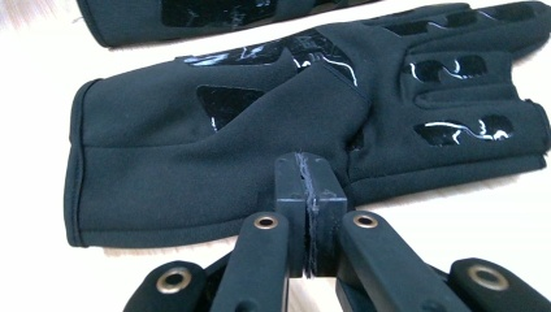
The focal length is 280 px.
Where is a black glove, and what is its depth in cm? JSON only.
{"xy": [381, 94], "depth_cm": 13.6}
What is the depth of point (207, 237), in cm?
10.3
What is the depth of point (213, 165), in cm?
11.7
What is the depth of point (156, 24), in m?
0.183
